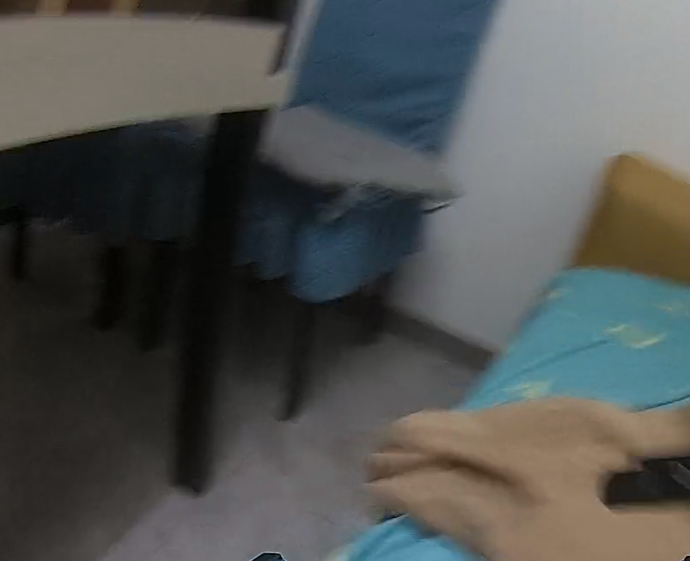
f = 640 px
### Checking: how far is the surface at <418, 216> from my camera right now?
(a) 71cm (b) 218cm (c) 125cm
(c) 125cm

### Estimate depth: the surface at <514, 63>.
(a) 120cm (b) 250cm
(a) 120cm

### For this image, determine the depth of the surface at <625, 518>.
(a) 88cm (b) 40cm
(b) 40cm

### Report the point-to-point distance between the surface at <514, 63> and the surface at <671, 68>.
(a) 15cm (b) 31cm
(b) 31cm

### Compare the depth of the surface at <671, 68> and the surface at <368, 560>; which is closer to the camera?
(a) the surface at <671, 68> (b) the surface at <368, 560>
(b) the surface at <368, 560>

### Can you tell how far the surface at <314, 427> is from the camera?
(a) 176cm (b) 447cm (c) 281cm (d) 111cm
(d) 111cm

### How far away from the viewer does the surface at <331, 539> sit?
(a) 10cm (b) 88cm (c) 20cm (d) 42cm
(b) 88cm

